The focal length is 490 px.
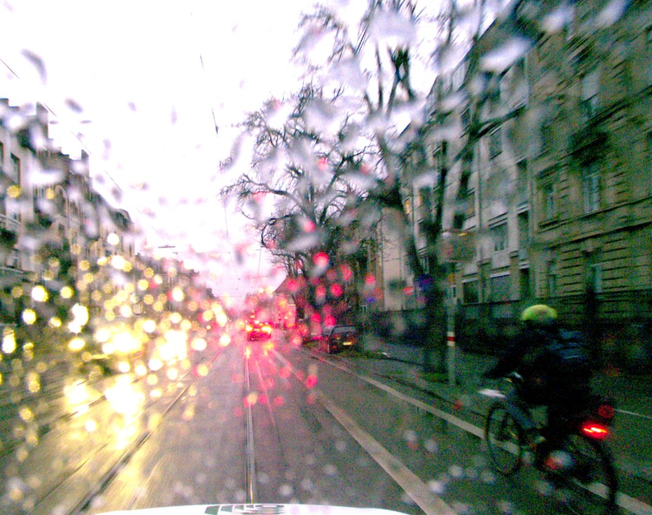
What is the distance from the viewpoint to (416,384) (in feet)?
38.8

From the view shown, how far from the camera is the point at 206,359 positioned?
62.7ft

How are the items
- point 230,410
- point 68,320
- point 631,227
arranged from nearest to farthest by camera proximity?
point 230,410, point 631,227, point 68,320

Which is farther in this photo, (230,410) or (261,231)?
(261,231)

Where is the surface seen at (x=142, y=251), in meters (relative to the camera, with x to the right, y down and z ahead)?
(-10.75, -0.43, 26.99)

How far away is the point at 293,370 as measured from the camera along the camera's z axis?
1496cm

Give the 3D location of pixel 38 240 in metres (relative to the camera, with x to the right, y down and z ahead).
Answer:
(-23.93, -1.56, 37.42)

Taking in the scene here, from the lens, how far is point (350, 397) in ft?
32.6

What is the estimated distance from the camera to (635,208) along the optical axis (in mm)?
21357

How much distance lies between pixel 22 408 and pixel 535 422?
8504mm

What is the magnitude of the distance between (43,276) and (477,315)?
1393 inches

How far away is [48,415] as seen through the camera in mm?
7435

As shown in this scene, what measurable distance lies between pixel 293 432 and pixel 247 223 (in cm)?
2717

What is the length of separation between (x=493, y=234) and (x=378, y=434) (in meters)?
27.1

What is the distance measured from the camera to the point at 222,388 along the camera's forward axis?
10819 mm

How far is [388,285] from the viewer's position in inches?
2197

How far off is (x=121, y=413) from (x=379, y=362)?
1230 cm

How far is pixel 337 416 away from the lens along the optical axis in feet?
25.6

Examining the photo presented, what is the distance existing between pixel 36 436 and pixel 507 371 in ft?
19.2

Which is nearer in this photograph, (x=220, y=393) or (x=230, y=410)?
(x=230, y=410)

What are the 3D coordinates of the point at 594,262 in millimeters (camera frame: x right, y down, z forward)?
(11228, 379, 23748)

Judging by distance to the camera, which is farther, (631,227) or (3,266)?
(3,266)

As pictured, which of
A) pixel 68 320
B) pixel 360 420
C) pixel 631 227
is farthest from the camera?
pixel 68 320
